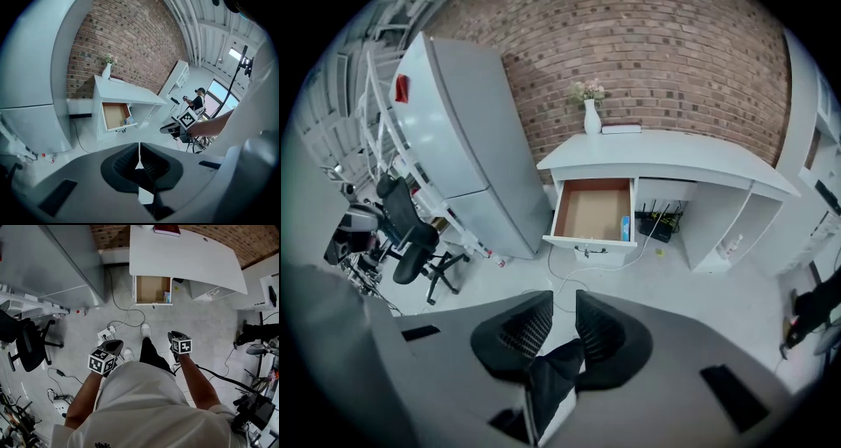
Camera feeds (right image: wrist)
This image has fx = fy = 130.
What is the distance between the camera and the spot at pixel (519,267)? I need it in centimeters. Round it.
130 centimeters
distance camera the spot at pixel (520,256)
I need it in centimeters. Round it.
128 centimeters
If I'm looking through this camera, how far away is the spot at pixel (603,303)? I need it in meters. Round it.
0.08 meters
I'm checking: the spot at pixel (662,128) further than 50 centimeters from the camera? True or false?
true
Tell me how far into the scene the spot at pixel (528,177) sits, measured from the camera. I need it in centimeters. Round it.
115 centimeters
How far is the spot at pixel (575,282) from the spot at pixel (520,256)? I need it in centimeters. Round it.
60 centimeters
